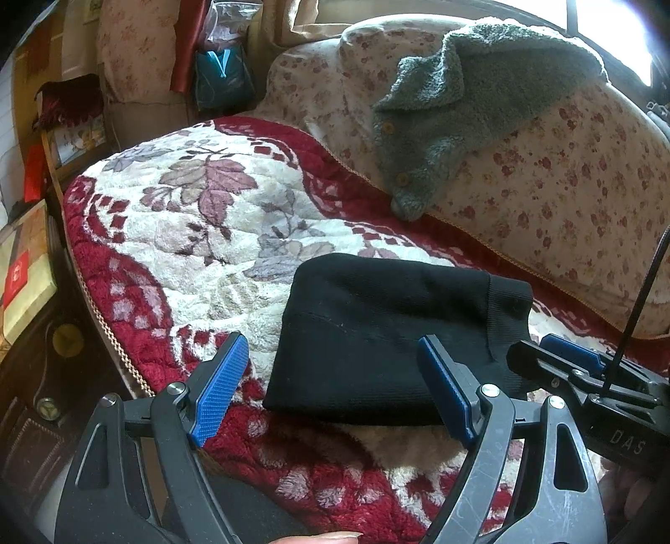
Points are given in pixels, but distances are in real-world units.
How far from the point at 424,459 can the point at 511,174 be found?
0.494 m

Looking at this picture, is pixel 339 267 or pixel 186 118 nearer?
pixel 339 267

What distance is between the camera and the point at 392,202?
464 millimetres

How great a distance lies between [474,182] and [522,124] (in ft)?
0.604

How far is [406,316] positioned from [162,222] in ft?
0.992

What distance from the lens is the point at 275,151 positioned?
42.7 centimetres

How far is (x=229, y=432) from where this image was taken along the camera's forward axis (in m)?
0.170

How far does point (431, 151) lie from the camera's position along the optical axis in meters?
0.401

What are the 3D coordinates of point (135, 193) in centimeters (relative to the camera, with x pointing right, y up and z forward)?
(-27.7, 11.3, 27.3)

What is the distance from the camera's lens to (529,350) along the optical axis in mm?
105

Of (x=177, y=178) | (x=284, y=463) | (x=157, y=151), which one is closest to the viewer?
(x=284, y=463)

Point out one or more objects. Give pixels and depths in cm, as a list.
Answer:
- pants (389, 334): 19.3 cm
- floral quilt (209, 188): 32.7 cm
- blanket (176, 218): 28.5 cm

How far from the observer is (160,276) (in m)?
0.261

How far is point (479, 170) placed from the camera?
0.412 meters

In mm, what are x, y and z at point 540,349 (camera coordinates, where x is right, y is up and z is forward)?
(112, -40, 100)

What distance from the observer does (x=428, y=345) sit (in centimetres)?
10.1

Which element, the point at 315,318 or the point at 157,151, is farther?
the point at 157,151

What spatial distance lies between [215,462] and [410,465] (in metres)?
0.157
